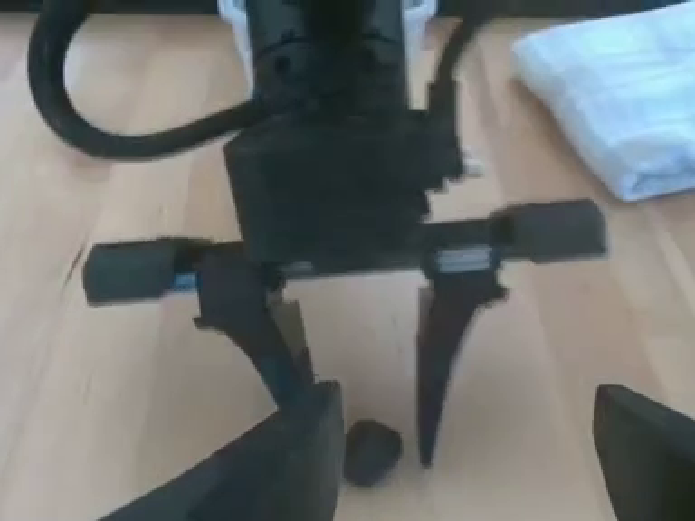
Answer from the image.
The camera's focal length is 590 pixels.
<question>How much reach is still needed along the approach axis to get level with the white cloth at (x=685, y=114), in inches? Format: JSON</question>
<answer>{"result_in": 11.3}</answer>
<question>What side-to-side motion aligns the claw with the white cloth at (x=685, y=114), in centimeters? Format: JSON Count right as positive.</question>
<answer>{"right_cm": 15.9}</answer>
